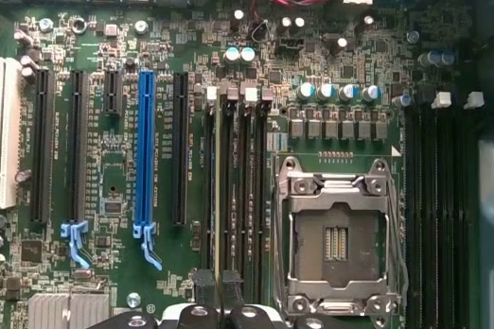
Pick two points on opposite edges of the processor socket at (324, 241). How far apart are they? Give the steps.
Real span ≈ 7.7 cm
Endpoints: (274, 240), (401, 244)
Span in the image = √((401 − 274)² + (244 − 240)²) = 127 px
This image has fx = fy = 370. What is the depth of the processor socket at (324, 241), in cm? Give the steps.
Distance from the camera = focal length × real span / span in the image = 370 × 7.7 / 127 = 22.4 cm
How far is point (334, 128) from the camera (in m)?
0.226
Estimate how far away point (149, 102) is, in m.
0.218
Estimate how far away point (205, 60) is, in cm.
23.1
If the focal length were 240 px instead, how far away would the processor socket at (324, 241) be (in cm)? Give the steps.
Distance from the camera = focal length × real span / span in the image = 240 × 7.7 / 127 = 14.6 cm
